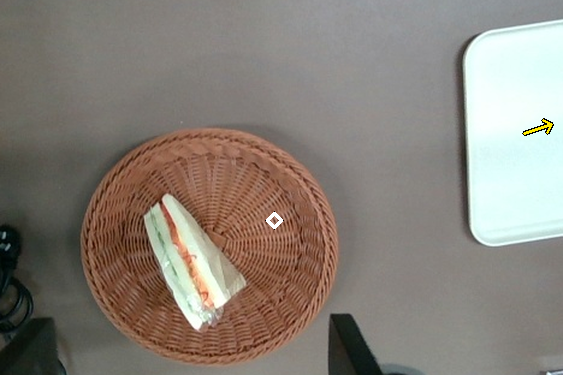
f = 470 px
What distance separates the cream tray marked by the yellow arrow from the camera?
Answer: Close to 0.559 m.
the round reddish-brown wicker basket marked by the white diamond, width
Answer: About 0.290 m across.
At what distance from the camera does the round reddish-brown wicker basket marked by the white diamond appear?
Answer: That's 0.567 m.
